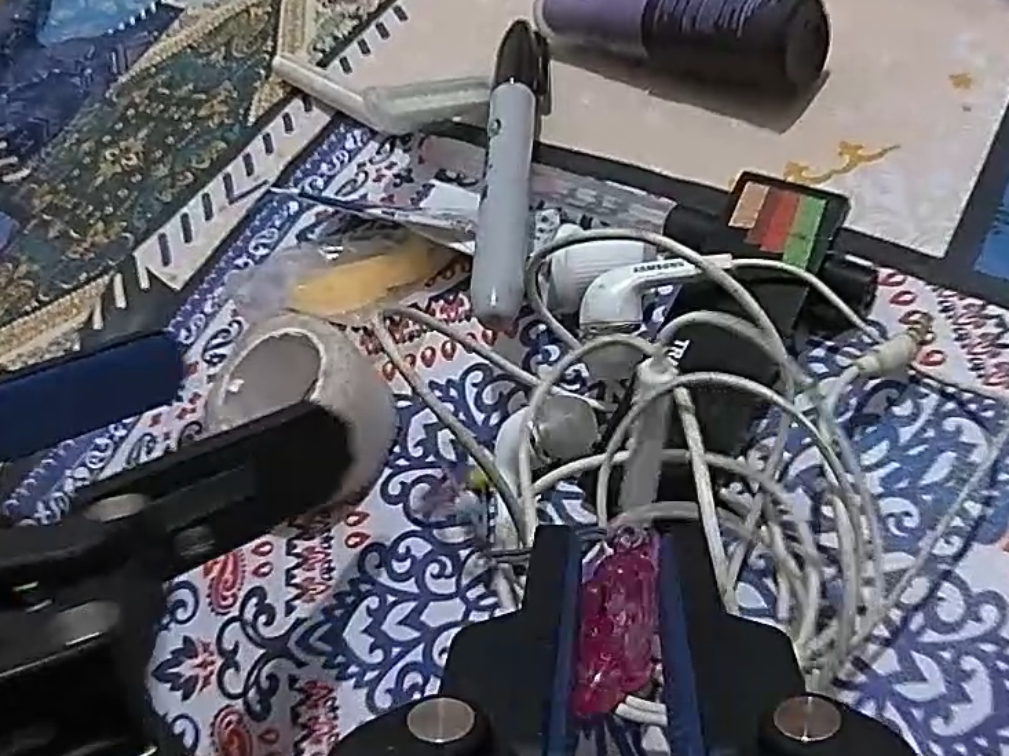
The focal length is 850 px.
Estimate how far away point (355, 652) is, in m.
0.156
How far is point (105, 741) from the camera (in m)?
0.082
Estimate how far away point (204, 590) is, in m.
0.173
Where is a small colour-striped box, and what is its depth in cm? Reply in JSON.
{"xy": [789, 222], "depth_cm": 16.8}
